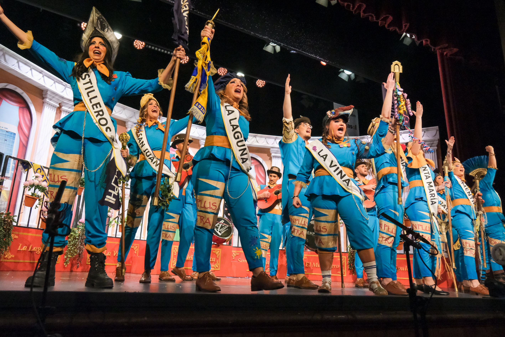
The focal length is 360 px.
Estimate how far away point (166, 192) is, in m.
3.973
